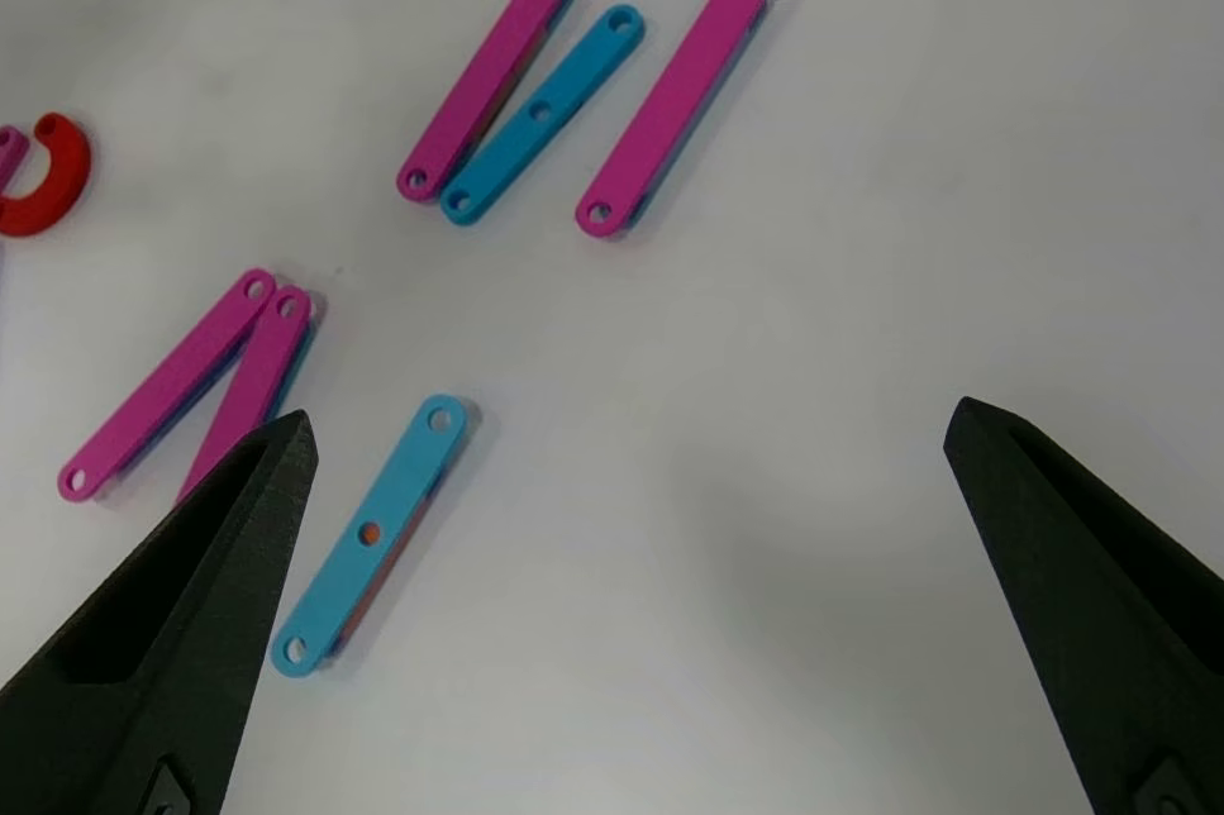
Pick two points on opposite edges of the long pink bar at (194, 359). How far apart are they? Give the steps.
Real size ≈ 12.9 cm
Endpoints: (65, 498), (273, 275)
Apparent size = √((273 − 65)² + (498 − 275)²) = 305 px
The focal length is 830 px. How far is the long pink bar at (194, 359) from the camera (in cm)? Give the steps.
Depth = focal length × real size / apparent size = 830 × 12.9 / 305 = 35.1 cm
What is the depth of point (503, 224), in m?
0.34
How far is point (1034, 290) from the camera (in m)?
0.28
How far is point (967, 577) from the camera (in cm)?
26.1
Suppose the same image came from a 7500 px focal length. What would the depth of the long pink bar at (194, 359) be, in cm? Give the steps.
Depth = focal length × real size / apparent size = 7500 × 12.9 / 305 = 317.2 cm
